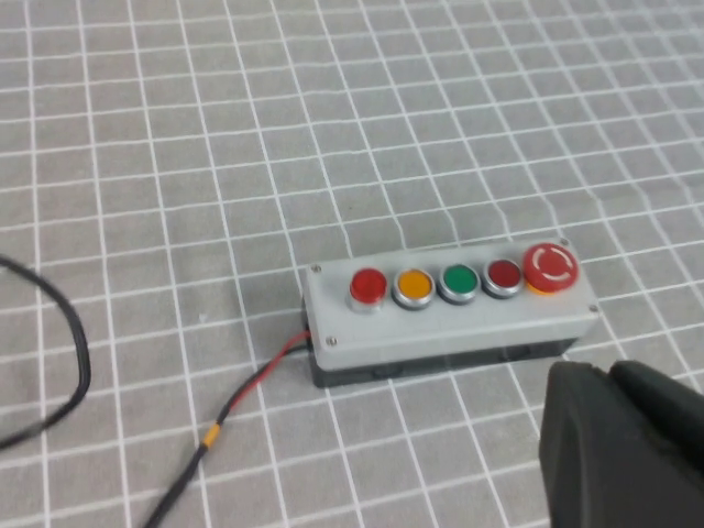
The real width of the glowing round red button at pixel <367, 286> is roughly 2.4 centimetres.
The estimated depth of the glowing round red button at pixel <367, 286> from the camera is 44.1 centimetres.
